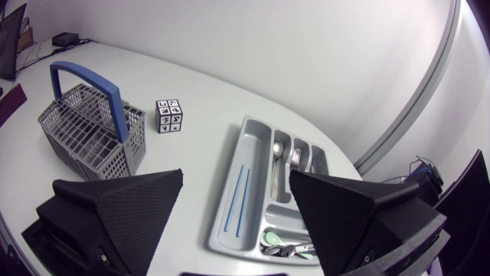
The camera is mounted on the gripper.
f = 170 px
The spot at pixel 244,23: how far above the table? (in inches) around 10.2 in
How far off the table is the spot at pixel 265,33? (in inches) around 10.0 in
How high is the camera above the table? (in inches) around 13.2 in
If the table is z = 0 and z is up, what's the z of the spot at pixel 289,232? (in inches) around 1.3 in
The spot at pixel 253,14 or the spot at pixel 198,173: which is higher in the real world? the spot at pixel 253,14
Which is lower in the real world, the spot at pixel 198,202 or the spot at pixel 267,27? the spot at pixel 198,202
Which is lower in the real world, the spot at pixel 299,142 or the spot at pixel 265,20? the spot at pixel 299,142
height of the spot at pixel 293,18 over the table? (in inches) around 14.1 in
